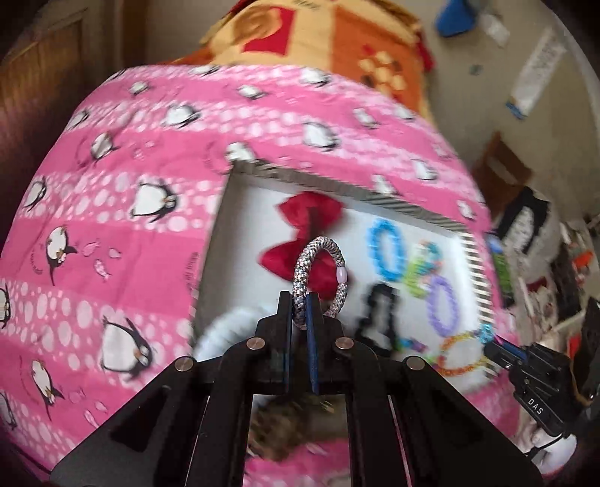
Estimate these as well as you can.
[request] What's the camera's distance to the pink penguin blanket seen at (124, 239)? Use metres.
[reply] about 0.168 m
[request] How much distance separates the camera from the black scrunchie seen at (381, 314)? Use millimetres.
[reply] about 209 mm
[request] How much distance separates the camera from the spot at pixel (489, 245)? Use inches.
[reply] about 13.4 in
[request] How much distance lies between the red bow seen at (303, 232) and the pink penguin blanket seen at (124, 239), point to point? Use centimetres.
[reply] about 16.9 cm
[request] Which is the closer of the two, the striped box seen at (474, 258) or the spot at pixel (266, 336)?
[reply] the spot at pixel (266, 336)
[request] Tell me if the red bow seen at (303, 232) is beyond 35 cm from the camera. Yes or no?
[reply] no
